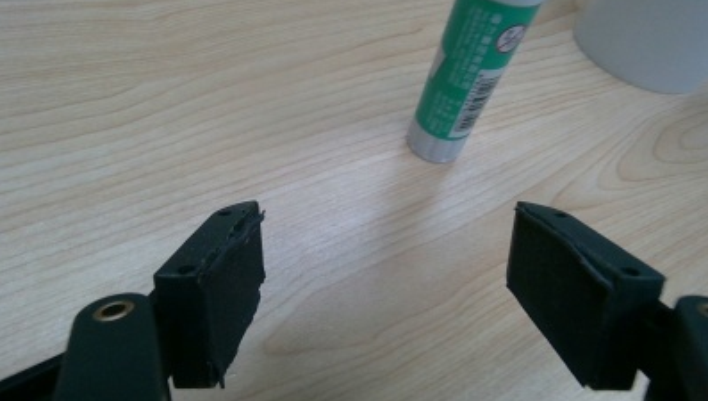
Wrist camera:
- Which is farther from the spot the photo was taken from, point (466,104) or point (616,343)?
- Point (466,104)
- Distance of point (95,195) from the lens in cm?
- 14.0cm
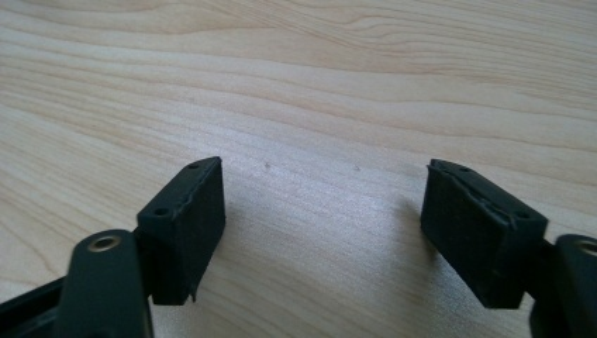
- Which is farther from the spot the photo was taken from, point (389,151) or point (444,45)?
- Point (444,45)
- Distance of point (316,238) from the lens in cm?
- 10.1cm
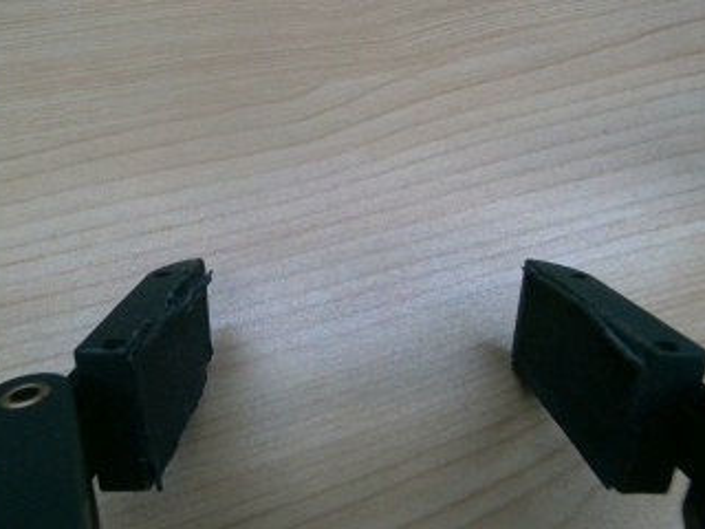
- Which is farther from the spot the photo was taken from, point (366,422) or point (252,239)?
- Point (252,239)
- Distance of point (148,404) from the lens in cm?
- 6.4cm
